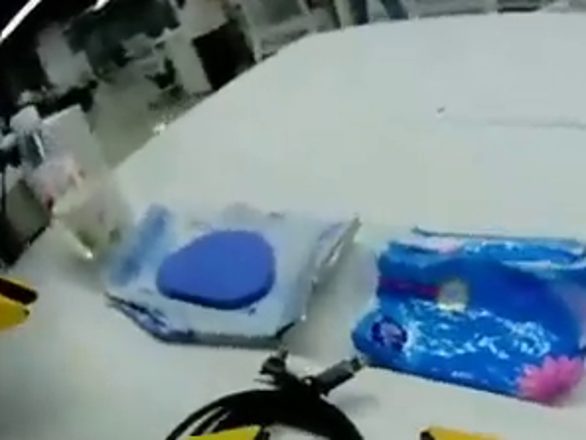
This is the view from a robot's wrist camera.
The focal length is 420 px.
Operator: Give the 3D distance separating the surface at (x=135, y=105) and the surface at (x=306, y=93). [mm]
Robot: Around 3926 millimeters.
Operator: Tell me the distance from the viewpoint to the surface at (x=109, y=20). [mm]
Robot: Roughly 3876 millimeters.
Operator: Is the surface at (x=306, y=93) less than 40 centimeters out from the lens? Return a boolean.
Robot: false
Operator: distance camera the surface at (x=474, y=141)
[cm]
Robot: About 37.2 centimeters from the camera.
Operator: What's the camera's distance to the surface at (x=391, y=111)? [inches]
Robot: Depth: 19.1 inches.
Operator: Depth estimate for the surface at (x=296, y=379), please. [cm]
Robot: That's 21.4 centimeters.
